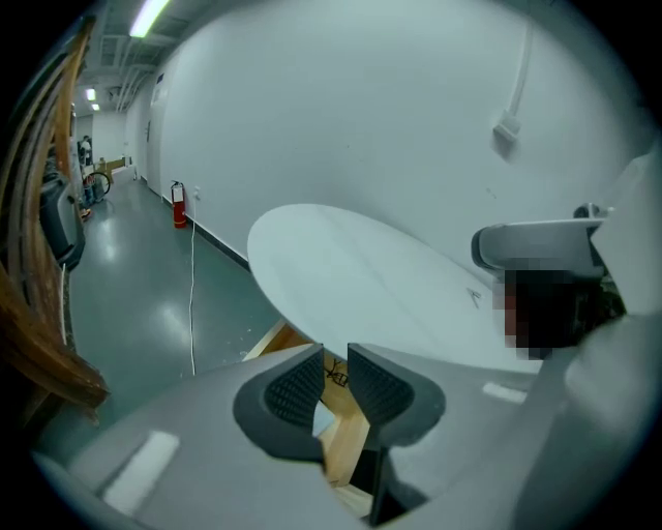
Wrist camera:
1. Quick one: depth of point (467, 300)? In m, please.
Point (467, 300) sits about 0.330 m away.
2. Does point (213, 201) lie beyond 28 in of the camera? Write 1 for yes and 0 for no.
1
